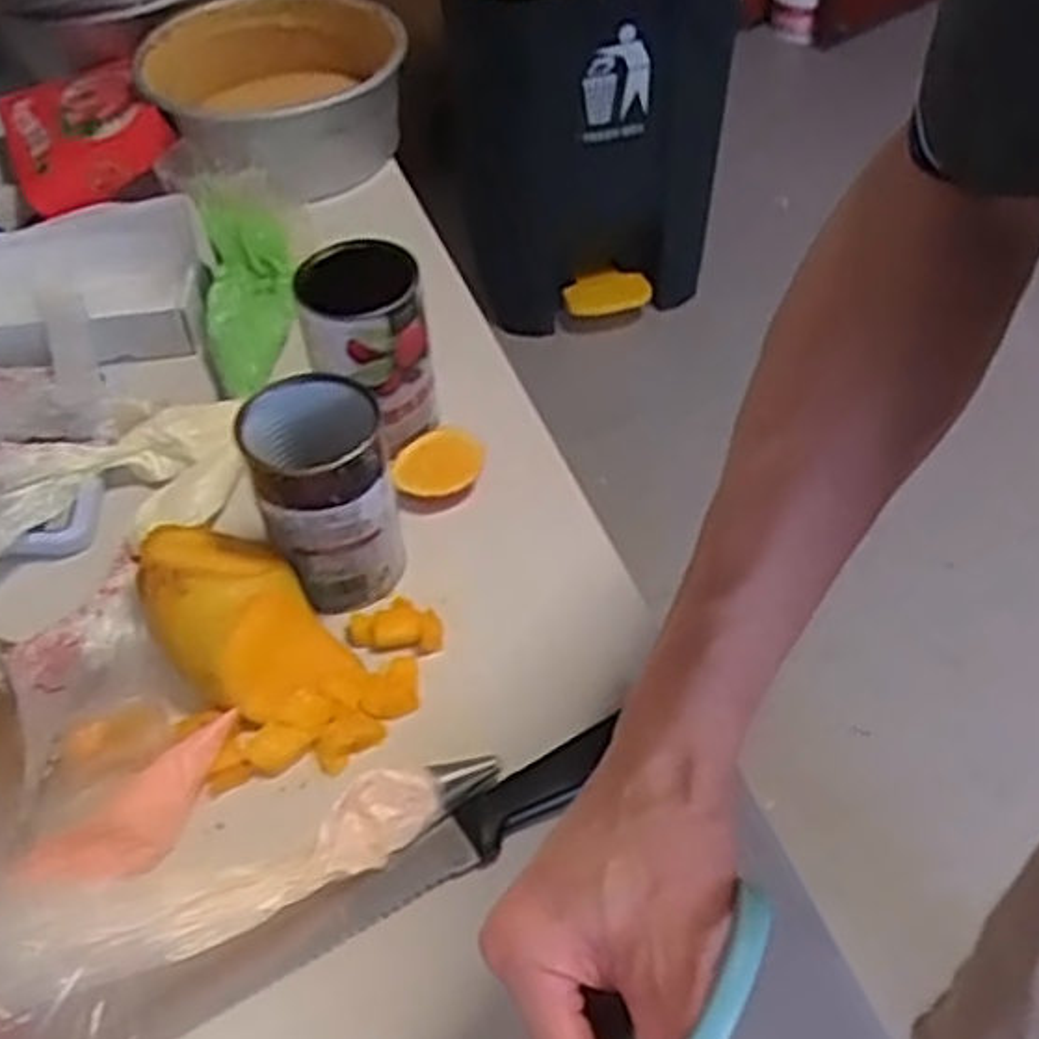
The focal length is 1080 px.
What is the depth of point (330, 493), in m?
0.543
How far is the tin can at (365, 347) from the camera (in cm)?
64.5
